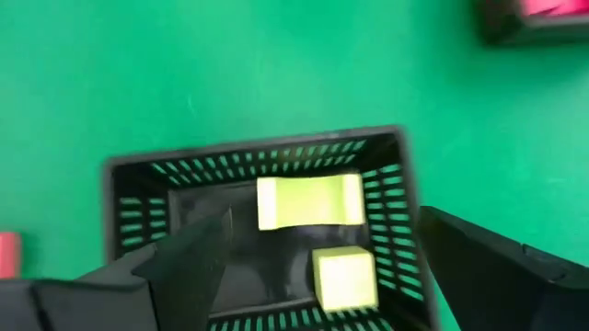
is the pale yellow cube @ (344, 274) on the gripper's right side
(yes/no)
yes

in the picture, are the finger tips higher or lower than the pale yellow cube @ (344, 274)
The finger tips are higher in the picture.

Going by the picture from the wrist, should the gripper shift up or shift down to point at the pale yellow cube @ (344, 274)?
Down from the camera's view.

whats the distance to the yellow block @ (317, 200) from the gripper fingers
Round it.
roughly 0.06m

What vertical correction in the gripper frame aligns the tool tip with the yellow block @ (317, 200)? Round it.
It's 0.02m down in the gripper's frame.

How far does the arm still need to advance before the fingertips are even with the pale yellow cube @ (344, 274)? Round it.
0.03m.

